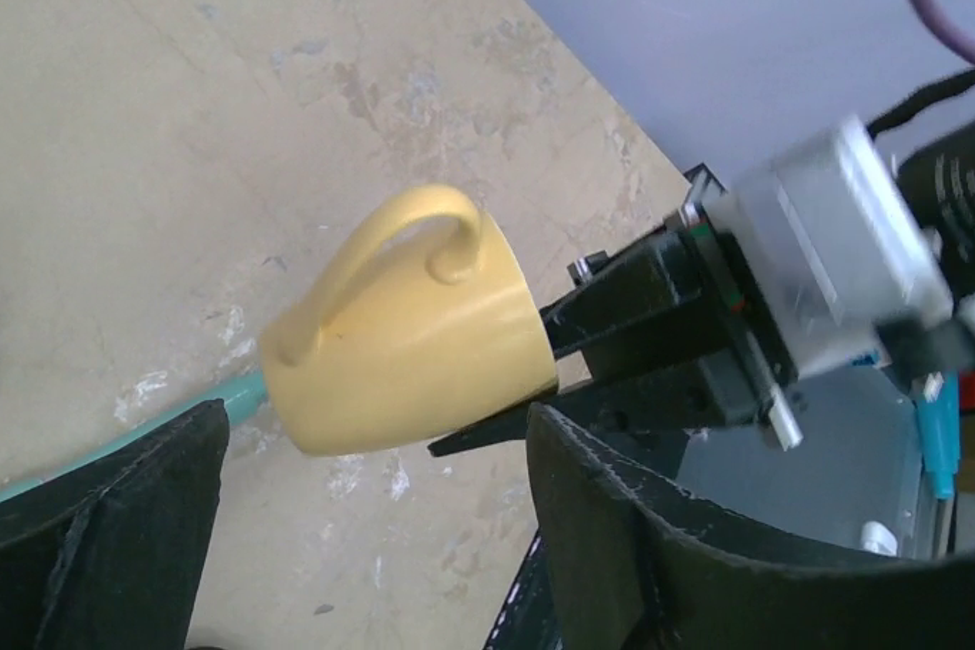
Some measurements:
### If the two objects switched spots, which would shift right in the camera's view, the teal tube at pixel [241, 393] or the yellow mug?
the teal tube

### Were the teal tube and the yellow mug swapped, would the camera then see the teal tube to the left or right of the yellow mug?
right

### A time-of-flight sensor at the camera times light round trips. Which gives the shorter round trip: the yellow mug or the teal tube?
the yellow mug

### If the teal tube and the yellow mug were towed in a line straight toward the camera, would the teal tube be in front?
no

